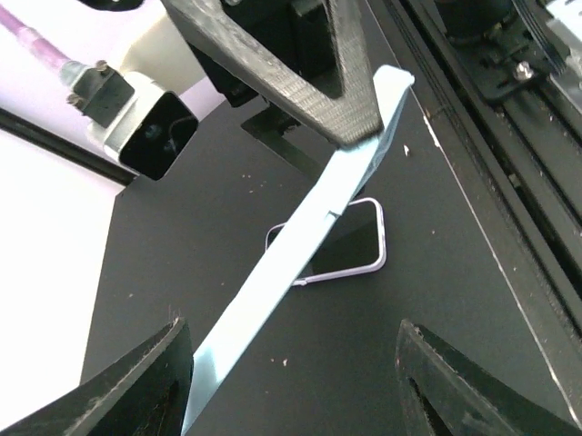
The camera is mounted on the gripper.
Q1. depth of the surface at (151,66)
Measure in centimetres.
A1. about 17 centimetres

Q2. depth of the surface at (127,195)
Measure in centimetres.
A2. about 81 centimetres

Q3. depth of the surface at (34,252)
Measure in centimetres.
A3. about 68 centimetres

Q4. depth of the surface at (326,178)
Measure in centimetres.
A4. about 12 centimetres

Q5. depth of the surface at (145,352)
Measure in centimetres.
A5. about 7 centimetres

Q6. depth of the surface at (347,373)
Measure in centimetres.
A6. about 32 centimetres

